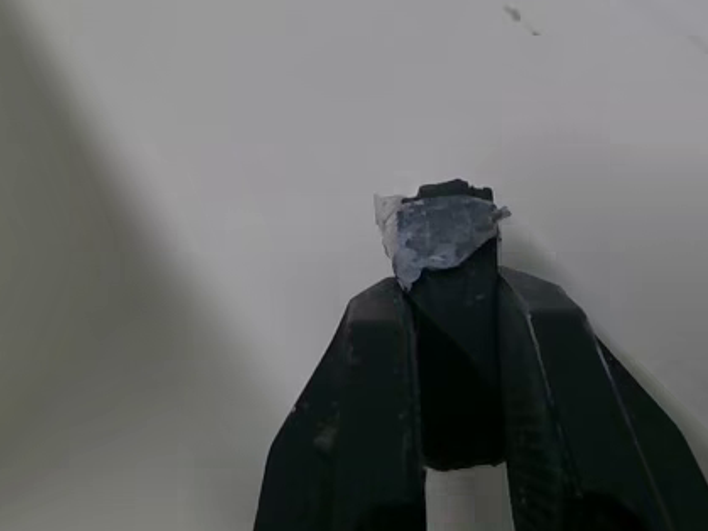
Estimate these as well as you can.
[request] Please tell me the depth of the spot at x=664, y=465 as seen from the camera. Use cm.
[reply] 6.3
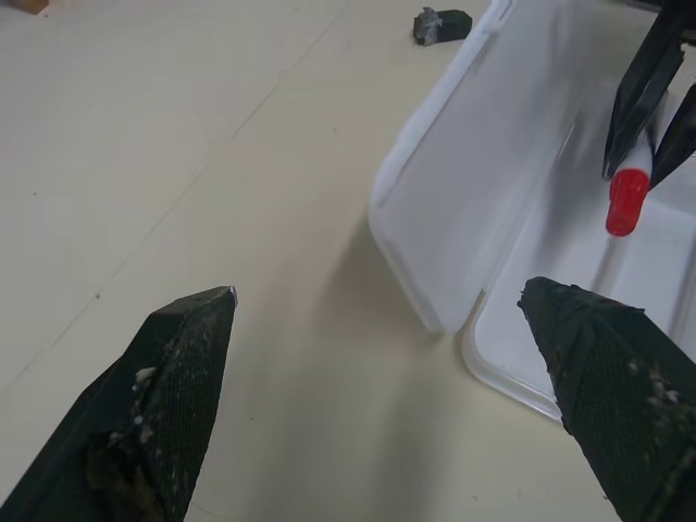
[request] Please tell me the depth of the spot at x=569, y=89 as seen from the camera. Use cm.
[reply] 24.7
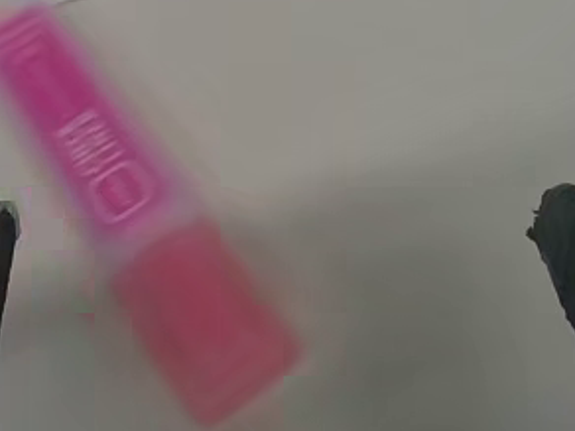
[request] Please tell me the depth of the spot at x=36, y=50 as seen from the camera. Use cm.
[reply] 17.9
